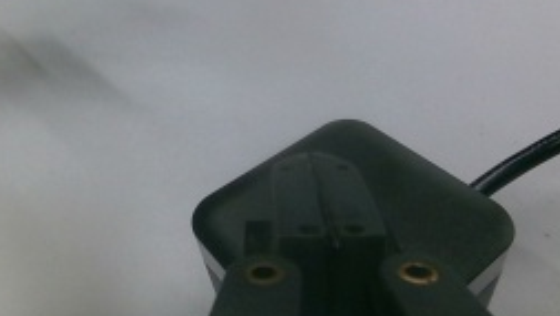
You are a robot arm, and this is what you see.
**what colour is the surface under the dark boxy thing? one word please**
white

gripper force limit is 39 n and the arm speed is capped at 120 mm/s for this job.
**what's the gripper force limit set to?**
the gripper force limit is 39 n.

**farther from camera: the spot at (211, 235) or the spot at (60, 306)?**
spot at (60, 306)

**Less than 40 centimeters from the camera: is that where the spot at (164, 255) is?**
yes

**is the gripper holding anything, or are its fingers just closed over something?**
the fingers look closed over a dark, rounded-corner box, and i can't see anything clearly held between them.

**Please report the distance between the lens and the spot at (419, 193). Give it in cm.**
11.8

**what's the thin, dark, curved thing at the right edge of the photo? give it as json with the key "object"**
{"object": "cable"}

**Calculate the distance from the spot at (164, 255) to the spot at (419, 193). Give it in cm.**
10.6

